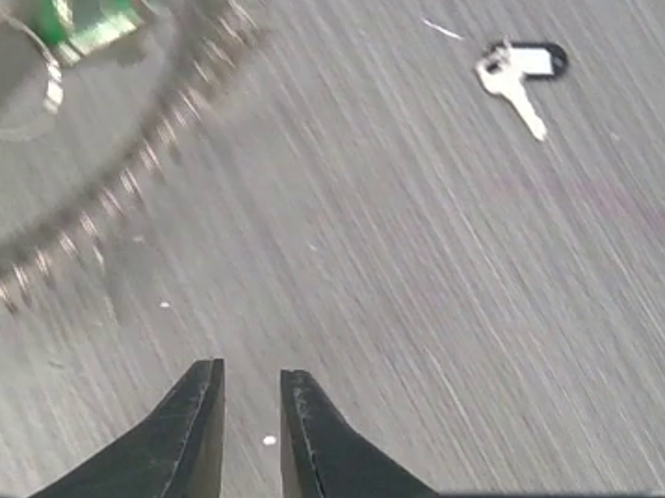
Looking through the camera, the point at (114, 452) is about 9.1 centimeters away.
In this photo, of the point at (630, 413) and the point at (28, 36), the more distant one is the point at (630, 413).
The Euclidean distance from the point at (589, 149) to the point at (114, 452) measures 37.0 centimeters.
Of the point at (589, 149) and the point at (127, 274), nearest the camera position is the point at (127, 274).
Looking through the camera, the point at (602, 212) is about 40.4 centimeters away.
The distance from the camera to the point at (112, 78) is 36.0 centimeters.
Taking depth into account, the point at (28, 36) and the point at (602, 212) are 34.0 centimeters apart.
